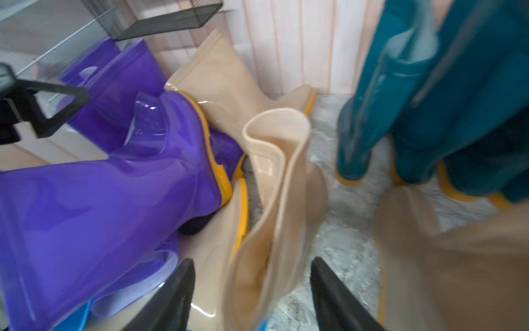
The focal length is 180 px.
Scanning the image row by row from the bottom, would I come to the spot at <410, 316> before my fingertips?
Yep.
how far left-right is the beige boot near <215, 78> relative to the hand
83 mm left.
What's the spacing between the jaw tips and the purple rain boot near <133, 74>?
449 mm.
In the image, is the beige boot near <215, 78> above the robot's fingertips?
Yep.
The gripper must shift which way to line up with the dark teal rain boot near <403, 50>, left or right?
Right.
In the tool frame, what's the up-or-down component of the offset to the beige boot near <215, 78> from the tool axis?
63 mm up.
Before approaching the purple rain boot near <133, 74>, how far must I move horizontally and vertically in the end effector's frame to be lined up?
257 mm left / 71 mm up.
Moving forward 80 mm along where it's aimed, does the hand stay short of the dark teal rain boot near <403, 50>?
Yep.
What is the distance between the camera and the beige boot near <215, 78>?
388 mm.
